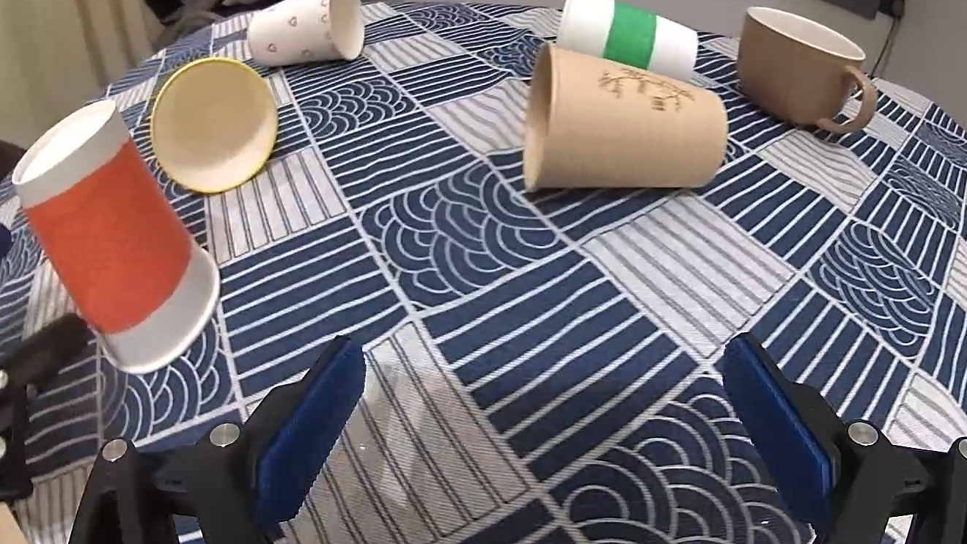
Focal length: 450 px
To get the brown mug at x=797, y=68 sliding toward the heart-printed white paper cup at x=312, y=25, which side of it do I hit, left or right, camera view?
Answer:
right
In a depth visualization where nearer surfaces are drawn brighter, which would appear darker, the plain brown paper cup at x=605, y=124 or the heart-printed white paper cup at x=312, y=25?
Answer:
the heart-printed white paper cup
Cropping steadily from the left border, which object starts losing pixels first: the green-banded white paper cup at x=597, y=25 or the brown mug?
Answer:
the green-banded white paper cup
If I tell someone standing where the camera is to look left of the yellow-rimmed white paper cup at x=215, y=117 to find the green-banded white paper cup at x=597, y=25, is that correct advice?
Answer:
no
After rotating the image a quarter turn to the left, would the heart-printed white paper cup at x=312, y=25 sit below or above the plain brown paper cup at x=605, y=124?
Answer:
below
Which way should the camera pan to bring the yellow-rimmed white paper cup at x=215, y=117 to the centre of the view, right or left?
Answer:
left
